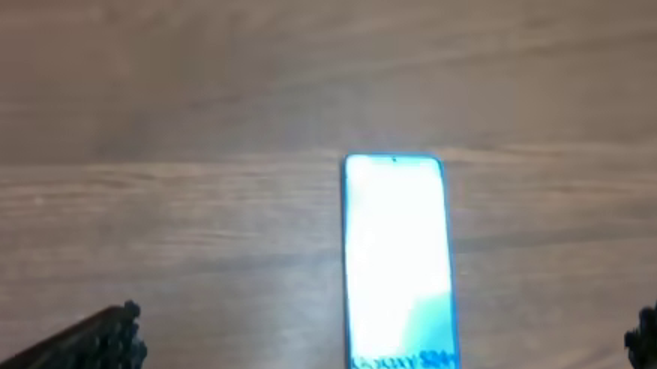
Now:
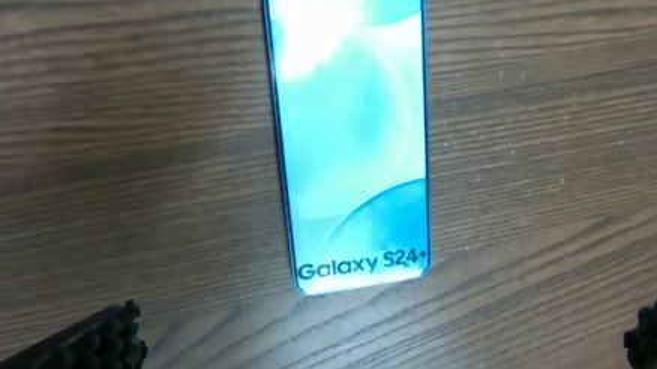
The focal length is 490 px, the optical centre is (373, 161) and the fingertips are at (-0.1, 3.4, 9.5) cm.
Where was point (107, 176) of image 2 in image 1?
[224, 271]
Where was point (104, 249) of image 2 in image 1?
[209, 329]
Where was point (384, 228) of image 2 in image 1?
[420, 331]
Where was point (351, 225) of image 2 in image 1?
[394, 326]
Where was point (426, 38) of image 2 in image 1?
[446, 196]
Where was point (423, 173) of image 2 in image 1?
[449, 291]
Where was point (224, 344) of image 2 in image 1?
out of view
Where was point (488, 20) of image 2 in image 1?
[485, 189]
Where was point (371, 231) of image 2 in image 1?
[410, 333]
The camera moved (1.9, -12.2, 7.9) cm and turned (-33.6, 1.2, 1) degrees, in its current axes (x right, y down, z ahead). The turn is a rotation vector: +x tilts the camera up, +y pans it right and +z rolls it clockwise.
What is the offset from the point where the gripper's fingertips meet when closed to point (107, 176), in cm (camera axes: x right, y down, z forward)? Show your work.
In image 1: (224, 271)
Lens distortion: small
Without the rotation = (224, 271) rotated by (33.6, -1.2, -1) degrees = (205, -24)
Disparity in y = -24 - 176 = -200 px
Pixels from centre = -24 - 161 = -185 px
Depth = (focal length * move down - pixels from centre * move ahead) / disparity = (490 * (-12.2) - (-185) * 7.9) / (-200) = (-5978 - (-1461.5)) / (-200) = -4516.5 / (-200) = 22.6 cm
Right of the camera = (x - centre x) * depth / focal length = (107 - 373) * 22.6 / 490 = -12.3 cm
Down from the camera = (y - centre y) * depth / focal length = (176 - 161) * 22.6 / 490 = 0.7 cm
From the fingertips = (right, down, depth) - fingertips = (-12.3, 0.7, 22.6) - (-0.1, 3.4, 9.5) = (-12.2, -2.7, 13.1) cm
Is that point where the fingertips would close? no
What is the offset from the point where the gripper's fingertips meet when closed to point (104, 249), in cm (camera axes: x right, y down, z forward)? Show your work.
In image 1: (209, 329)
Lens distortion: small
Without the rotation = (209, 329) rotated by (33.6, -1.2, -1) degrees = (202, 36)
Disparity in y = 36 - 249 = -213 px
Pixels from centre = 36 - 161 = -125 px
Depth = (focal length * move down - pixels from centre * move ahead) / disparity = (490 * (-12.2) - (-125) * 7.9) / (-213) = (-5978 - (-987.5)) / (-213) = -4990.5 / (-213) = 23.4 cm
Right of the camera ≈ -13.0 cm
Down from the camera ≈ 4.3 cm
From the fingertips = (right, down, depth) - fingertips = (-13.0, 4.3, 23.4) - (-0.1, 3.4, 9.5) = (-12.9, 0.9, 13.9) cm
Is that point where the fingertips would close? no
